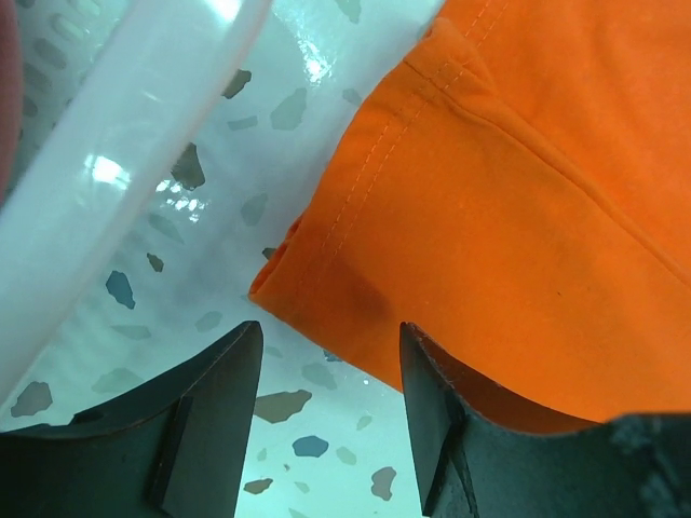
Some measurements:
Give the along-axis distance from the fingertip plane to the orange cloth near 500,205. about 1.7 inches
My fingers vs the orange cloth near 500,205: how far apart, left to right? right by 2.6 inches
